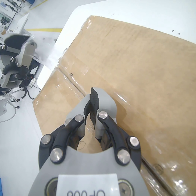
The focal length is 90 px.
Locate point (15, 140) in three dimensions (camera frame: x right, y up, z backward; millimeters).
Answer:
(-1906, -985, -1863)

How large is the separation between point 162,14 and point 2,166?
387.7 cm

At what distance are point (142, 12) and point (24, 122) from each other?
95.18 inches

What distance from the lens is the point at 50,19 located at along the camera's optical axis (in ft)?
7.131

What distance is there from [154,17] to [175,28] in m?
0.079

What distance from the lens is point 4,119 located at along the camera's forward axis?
8.051 ft

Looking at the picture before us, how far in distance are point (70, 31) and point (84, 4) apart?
1.792 metres

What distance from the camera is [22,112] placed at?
191.6 centimetres

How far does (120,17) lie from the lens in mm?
329

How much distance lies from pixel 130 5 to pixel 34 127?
202.0 centimetres

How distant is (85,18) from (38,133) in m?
1.728

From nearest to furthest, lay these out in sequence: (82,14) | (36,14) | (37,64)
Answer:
(82,14) → (37,64) → (36,14)

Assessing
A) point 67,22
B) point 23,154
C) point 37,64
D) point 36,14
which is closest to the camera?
point 67,22

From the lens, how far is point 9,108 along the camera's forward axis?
2370 millimetres

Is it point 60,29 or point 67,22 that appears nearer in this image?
point 67,22

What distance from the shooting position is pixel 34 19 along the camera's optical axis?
2.986 meters

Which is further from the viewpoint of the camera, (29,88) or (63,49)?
(29,88)

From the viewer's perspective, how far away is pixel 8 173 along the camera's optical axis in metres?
1.795

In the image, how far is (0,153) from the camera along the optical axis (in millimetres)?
2187

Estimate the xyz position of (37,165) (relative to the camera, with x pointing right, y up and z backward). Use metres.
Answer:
(-0.968, -1.075, -1.327)

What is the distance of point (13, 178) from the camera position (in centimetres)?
163.9

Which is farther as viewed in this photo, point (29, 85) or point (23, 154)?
point (29, 85)

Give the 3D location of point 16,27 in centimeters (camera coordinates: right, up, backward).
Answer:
(-165.4, 144.1, -149.6)
